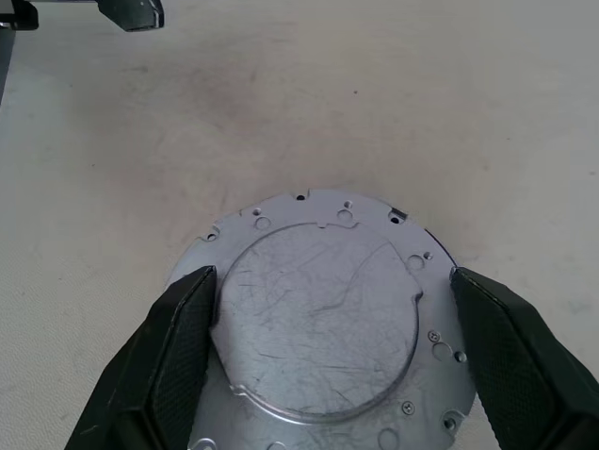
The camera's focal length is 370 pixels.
If I drew a straight line from the surface at (379, 245) to the lid located at (321, 320), how long would it be?
A. 5.2 cm
B. 2.7 cm
C. 9.9 cm
B
i need the depth for the lid located at (321, 320)
A. 9.1 cm
B. 16.8 cm
A
Give the range difference of the surface at (187, 171) relative to the surface at (379, 245).
A. 4.0 cm
B. 7.2 cm
C. 12.8 cm
D. 2.3 cm
B
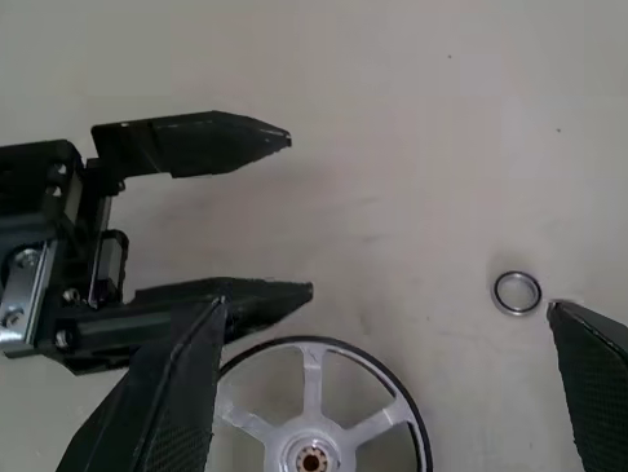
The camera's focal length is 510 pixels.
If I drew a straight line from the rotor located at (310, 453) to the surface at (48, 325), how long would it be?
A. 9.0 cm
B. 5.8 cm
A
i need the depth for the rotor located at (310, 453)
A. 16.7 cm
B. 10.4 cm
A
Give the range difference of the surface at (105, 242) relative to the surface at (48, 325).
A. 3.3 cm
B. 9.1 cm
C. 2.0 cm
D. 5.5 cm
A
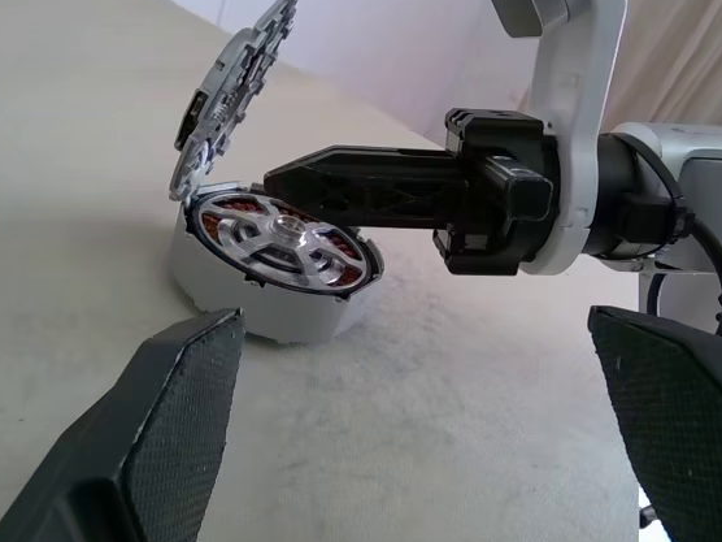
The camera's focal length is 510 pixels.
If I drew a straight line from the surface at (497, 258) to the motor housing located at (270, 308), how long would it be?
A. 9.0 cm
B. 15.9 cm
A
i need the depth for the motor housing located at (270, 308)
A. 19.9 cm
B. 10.0 cm
A
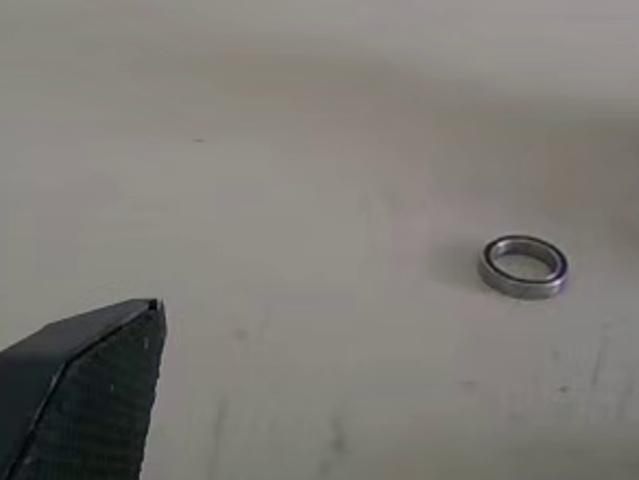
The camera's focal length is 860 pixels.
If I drew a straight line from the surface at (278, 448) to the surface at (358, 276), how long would it be?
A. 3.1 cm
B. 10.3 cm
C. 5.6 cm
D. 18.9 cm
C
i need the depth for the surface at (607, 343)
A. 35.6 cm
B. 69.0 cm
C. 18.3 cm
D. 9.4 cm
C
